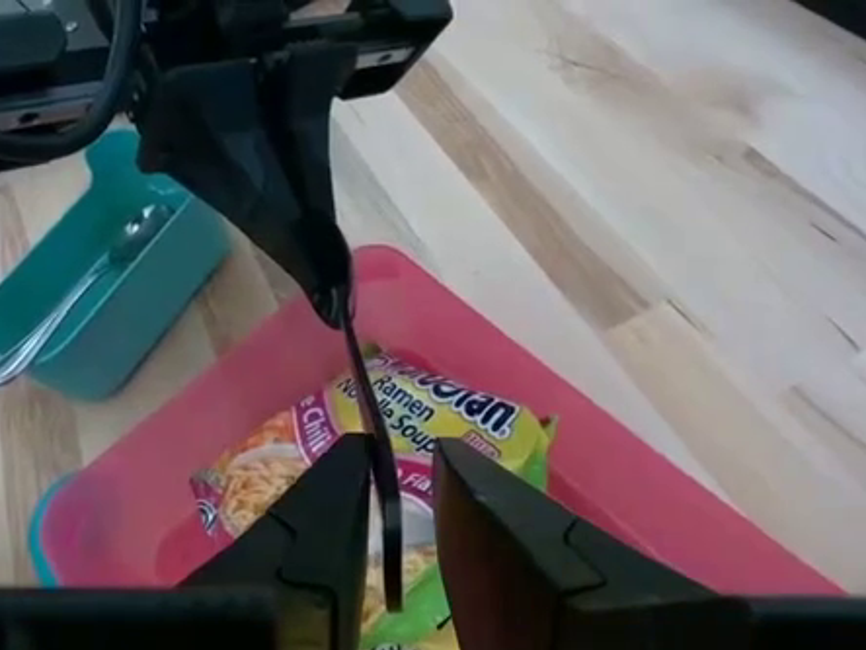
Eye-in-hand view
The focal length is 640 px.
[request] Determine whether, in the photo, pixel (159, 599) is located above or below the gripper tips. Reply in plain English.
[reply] Pixel (159, 599) appears below the gripper tips in the photo.
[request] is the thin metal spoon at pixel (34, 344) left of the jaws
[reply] Yes.
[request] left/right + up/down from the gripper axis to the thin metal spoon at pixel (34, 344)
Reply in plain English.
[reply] Go 163 mm to the left and 49 mm down.
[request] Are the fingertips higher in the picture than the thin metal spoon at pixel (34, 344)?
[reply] No.
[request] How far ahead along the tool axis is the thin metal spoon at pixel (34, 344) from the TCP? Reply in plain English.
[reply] 197 mm in the pointing direction.
